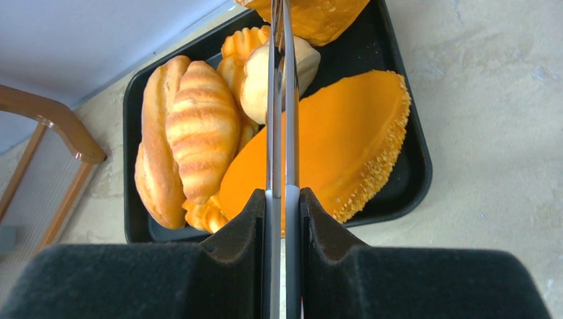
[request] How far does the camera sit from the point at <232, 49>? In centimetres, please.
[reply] 31 cm
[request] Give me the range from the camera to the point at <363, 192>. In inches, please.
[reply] 7 in
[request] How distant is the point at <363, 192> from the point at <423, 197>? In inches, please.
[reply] 2 in
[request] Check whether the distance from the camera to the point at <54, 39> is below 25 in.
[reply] yes
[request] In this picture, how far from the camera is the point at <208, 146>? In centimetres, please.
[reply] 25 cm
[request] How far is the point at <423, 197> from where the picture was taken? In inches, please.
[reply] 8 in
